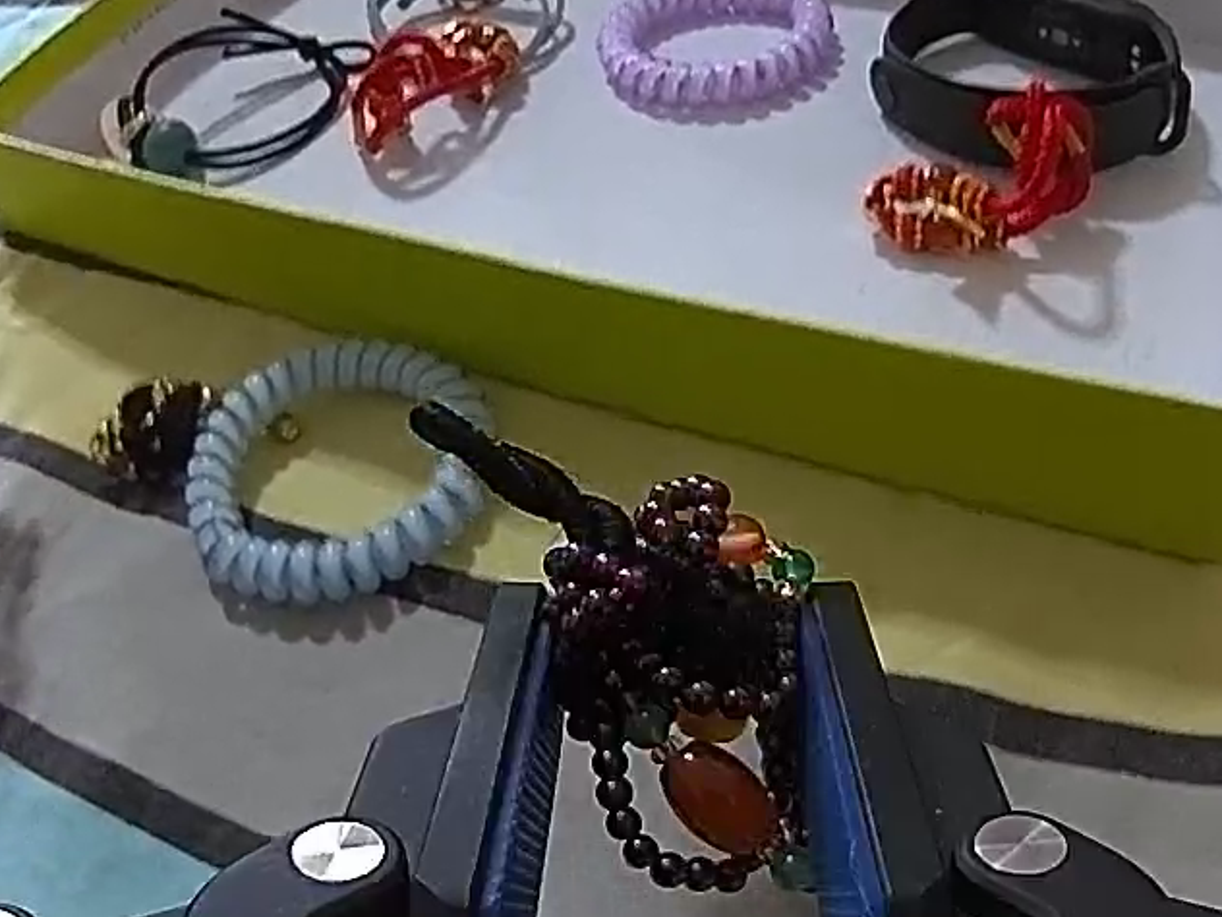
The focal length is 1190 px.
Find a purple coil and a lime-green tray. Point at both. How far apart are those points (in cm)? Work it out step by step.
Purple coil: at (807, 51), depth ≈ 25.5 cm
Lime-green tray: at (1085, 453), depth ≈ 15.6 cm
Offset across the image ≈ 8.2 cm
Depth offset = 25.5 − 15.6 = 9.9 cm
Straight-line distance = √(offset across the image² + depth offset²) = √(8.2² + 9.9²) = 12.9 cm
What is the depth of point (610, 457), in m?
0.193
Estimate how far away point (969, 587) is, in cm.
16.7
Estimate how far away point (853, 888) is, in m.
0.076
